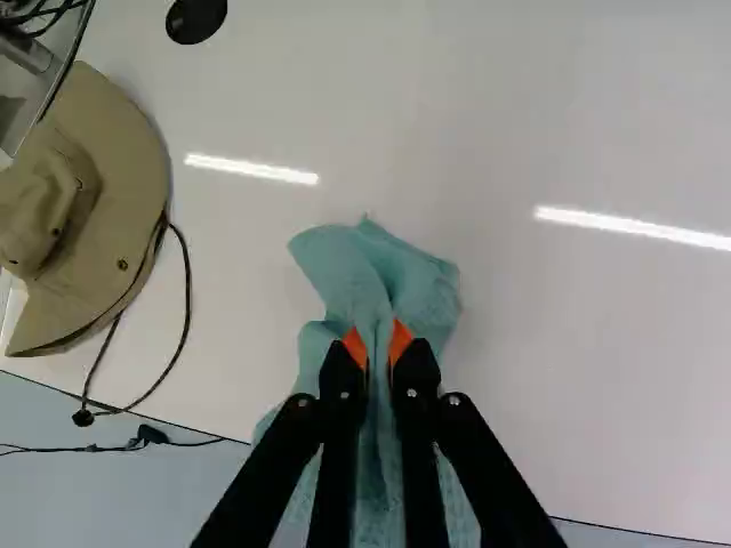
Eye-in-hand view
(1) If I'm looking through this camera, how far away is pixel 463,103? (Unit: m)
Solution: About 0.293 m from the camera.
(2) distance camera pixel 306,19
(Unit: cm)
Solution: Pixel 306,19 sits about 32.3 cm away.
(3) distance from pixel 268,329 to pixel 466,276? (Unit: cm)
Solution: I'd say 21.6 cm.
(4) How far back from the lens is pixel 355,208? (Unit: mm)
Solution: Maybe 295 mm.
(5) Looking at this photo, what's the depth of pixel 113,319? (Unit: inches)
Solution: It's roughly 12.4 in from the lens.
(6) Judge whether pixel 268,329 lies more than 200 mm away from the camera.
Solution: yes
